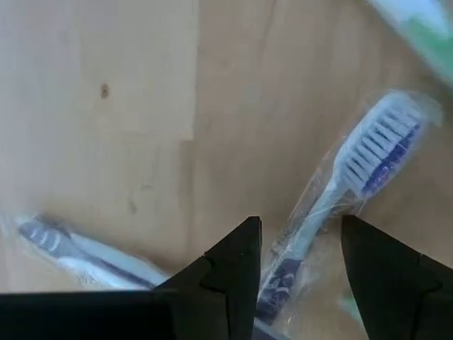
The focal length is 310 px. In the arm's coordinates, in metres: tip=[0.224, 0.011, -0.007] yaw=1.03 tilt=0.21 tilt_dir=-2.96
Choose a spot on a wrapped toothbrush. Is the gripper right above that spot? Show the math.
Wrapped toothbrush: at (344, 203)
Where the gripper would land: (299, 224)
Error right in the picture ~ 0.015 m
Error up in the picture ~ 0.009 m
Picture right, in the arm's axes = (cos(yaw), sin(yaw)) = (cos(1.03), sin(1.03)) = (0.515, 0.857)
Picture up, in the arm's axes = (-sin(yaw), cos(yaw)) = (-0.857, 0.515)
Move = error right * picture right + error up * picture up = 0.015 * (0.515, 0.857) + 0.009 * (-0.857, 0.515) = (0.000, 0.017) m
Target = tip + move = (0.224, 0.011) + (0.000, 0.017) = (0.224, 0.028) m
Distance to move = sqrt(0.000**2 + 0.017**2) = 0.017 m
Lined up (within 0.02 m)? 0.017 < 0.02, so yes
